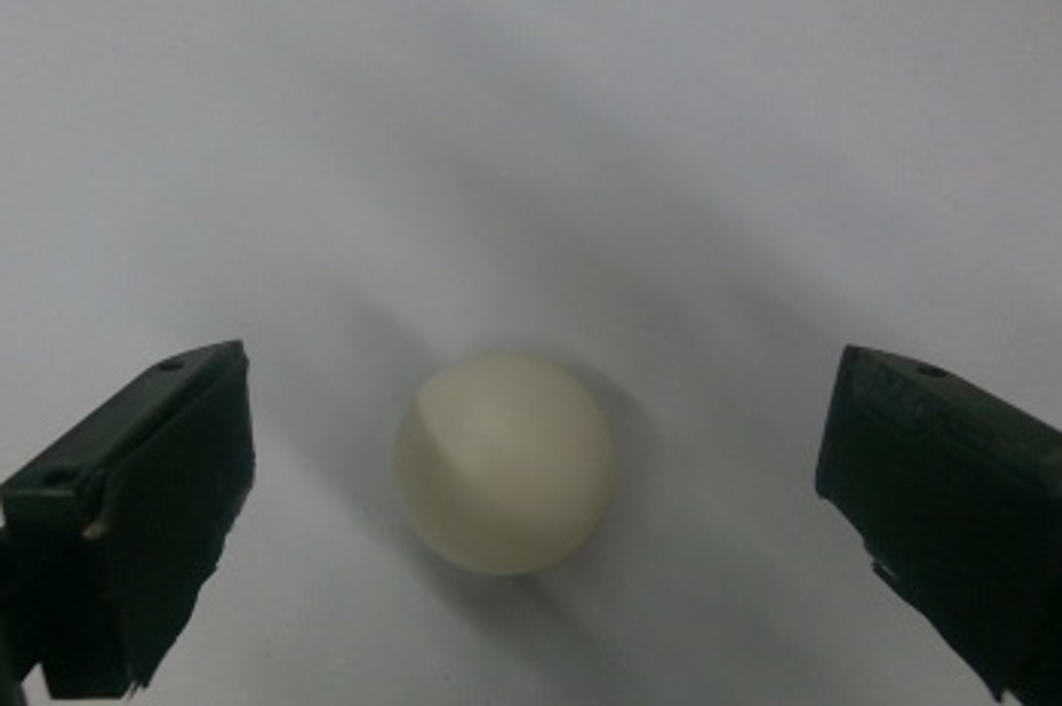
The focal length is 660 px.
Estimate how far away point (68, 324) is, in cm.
15.5
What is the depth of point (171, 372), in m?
0.08
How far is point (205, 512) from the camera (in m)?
0.08
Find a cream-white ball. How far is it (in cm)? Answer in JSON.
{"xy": [503, 454], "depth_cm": 10.9}
